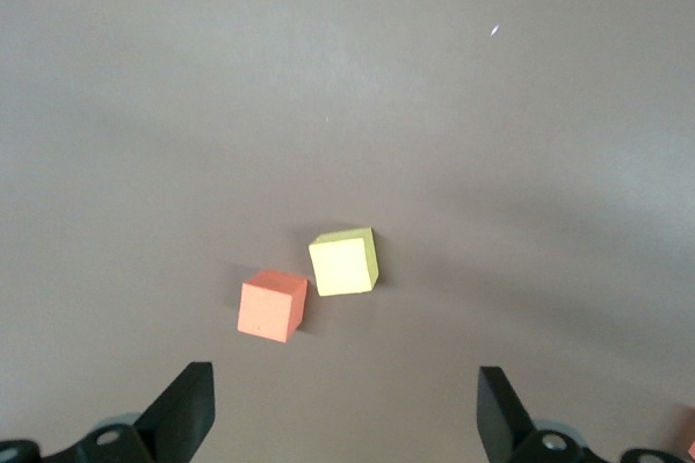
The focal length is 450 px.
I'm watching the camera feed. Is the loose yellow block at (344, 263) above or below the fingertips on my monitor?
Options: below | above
above
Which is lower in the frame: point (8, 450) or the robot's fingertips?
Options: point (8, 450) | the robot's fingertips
point (8, 450)
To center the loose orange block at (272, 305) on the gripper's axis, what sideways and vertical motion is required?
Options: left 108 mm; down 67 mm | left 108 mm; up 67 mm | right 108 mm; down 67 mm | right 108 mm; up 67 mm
left 108 mm; down 67 mm
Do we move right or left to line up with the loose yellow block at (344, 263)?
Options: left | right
left
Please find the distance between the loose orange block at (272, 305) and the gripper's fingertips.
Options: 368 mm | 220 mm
368 mm
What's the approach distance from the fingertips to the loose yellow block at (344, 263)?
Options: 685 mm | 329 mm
329 mm
